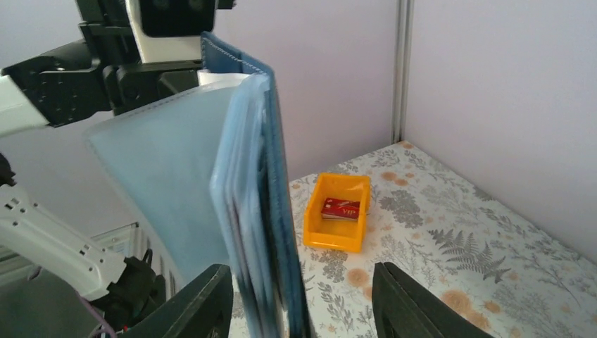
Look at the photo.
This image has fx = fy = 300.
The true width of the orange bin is 12.6 cm.
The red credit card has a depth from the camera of 71.2 cm.
